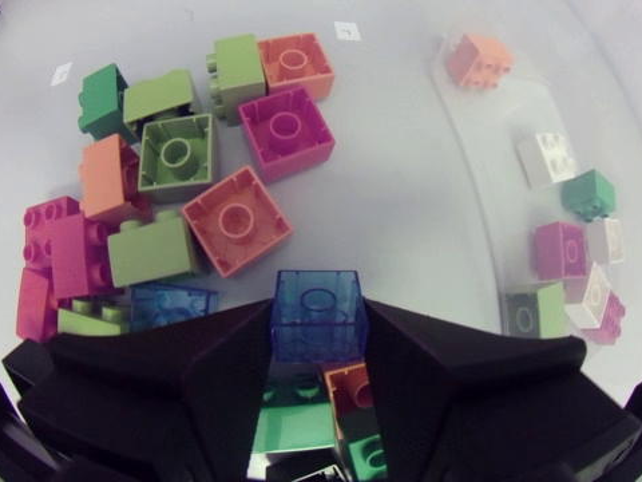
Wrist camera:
What's the depth to the translucent blue brick located at x=318, y=315 in centimeters? Just the number. 10.4
Give the depth of point x=256, y=296 relative to the camera. In centimeters, please. Just the number. 12.6
Using depth, how far is point x=333, y=422 from the translucent blue brick located at x=318, y=315 in centimeters? Just the number. 4.0
At what distance from the camera does point x=102, y=23 appear in centimeters? Just the number. 13.6
